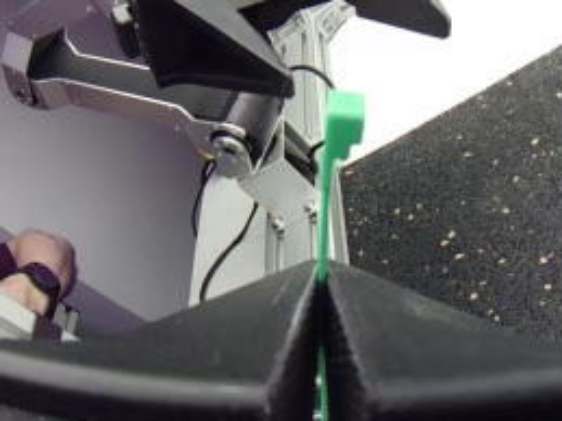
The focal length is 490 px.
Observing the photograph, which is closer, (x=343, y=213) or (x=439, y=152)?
(x=439, y=152)

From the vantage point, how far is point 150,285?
1761 millimetres

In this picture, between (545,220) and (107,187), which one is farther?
(107,187)

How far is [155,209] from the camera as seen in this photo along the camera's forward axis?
193.9 cm

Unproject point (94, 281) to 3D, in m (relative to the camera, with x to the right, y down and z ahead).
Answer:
(-0.624, 0.249, 1.566)

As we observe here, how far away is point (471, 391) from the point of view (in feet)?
0.128

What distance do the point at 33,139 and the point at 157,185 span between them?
58.6 cm

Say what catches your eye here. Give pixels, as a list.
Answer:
- tie [343,118]

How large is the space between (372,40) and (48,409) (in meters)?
0.686

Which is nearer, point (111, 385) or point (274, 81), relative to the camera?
point (111, 385)

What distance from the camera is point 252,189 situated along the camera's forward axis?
48.0 cm

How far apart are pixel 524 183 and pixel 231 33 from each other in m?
0.281

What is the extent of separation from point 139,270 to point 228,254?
1.255m

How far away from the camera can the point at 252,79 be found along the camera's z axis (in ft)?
0.614

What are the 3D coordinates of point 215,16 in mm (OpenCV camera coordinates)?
(-27, -76, 183)

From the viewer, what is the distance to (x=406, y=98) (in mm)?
534

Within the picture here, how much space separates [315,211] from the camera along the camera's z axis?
0.472 m

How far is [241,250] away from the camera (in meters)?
0.582
